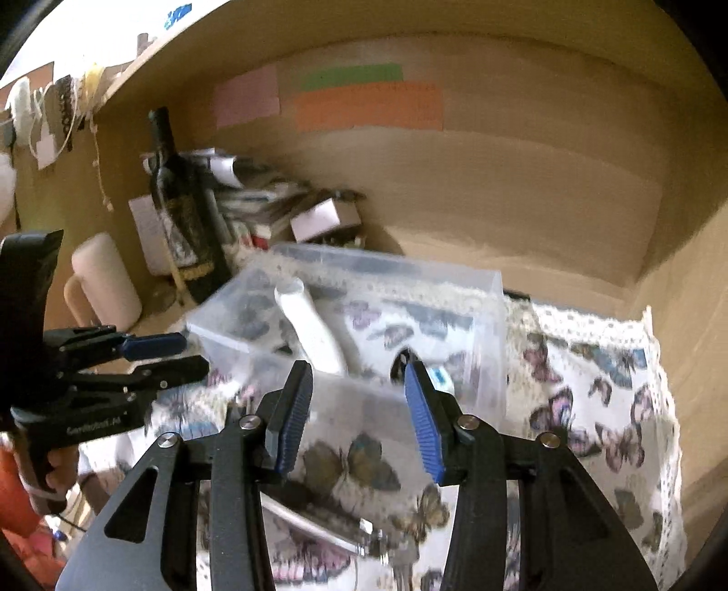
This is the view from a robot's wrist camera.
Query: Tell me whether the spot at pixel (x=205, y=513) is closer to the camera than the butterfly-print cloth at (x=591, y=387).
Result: yes
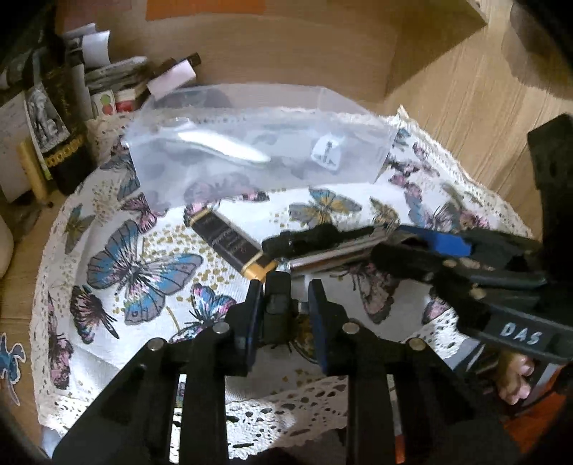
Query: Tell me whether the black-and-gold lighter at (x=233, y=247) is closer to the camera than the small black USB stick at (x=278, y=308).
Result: no
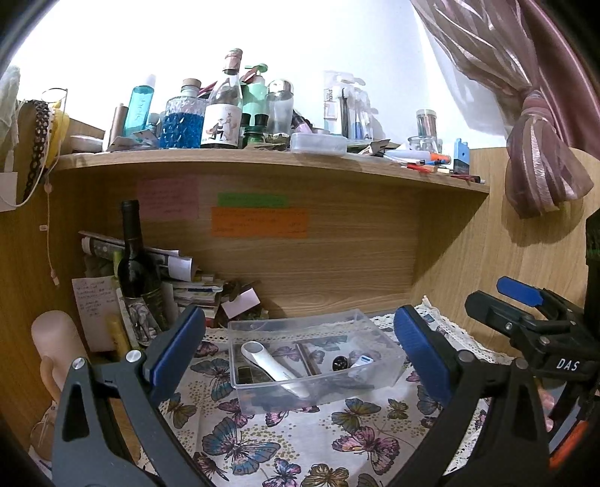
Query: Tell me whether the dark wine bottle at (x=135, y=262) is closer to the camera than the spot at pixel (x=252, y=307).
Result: yes
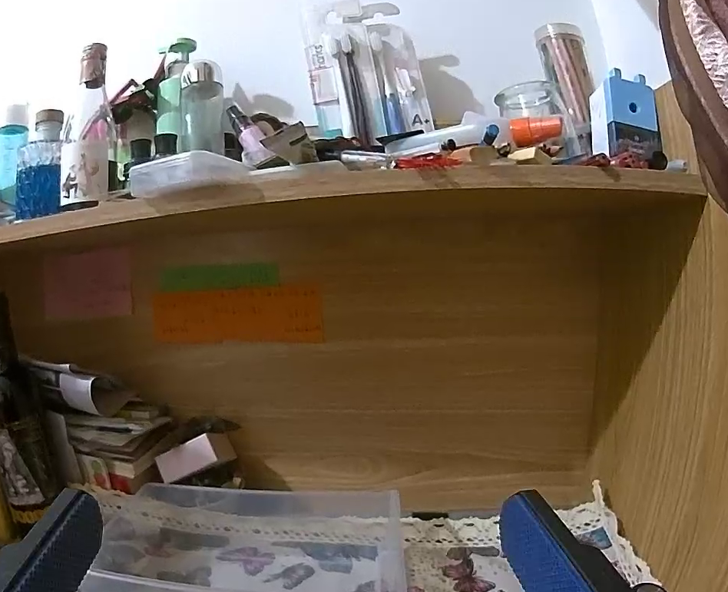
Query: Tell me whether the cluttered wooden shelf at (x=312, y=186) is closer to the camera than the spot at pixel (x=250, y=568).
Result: yes
